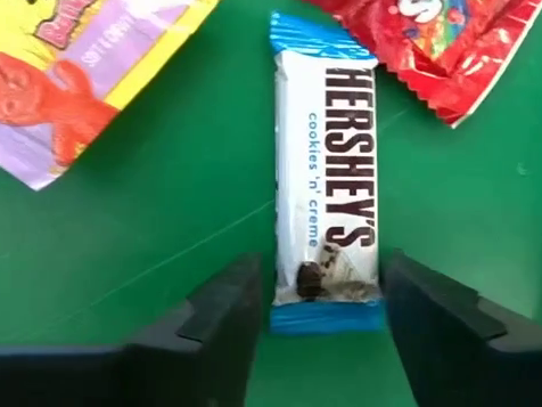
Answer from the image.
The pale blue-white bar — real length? 3.3 inches
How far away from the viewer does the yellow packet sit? 3.1 inches
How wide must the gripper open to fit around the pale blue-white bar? 1.1 inches
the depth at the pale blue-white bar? 3.8 inches
